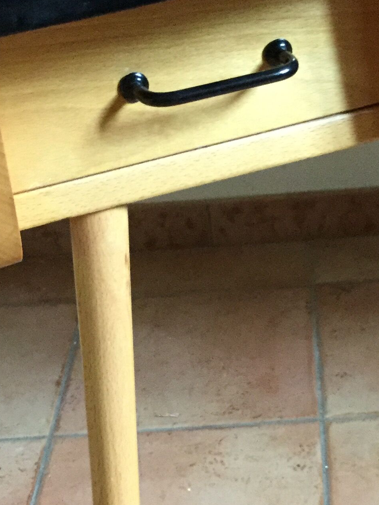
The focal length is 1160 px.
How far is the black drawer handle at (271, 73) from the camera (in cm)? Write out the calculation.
Edges: (120, 96), (293, 55)
Real size ≈ 9.8 cm
Size in the image = √((293 − 120)² + (96 − 55)²) = 178 px
Distance from the camera = focal length × real size ÷ size in the image = 1160 × 9.8 ÷ 178 = 63.9 cm
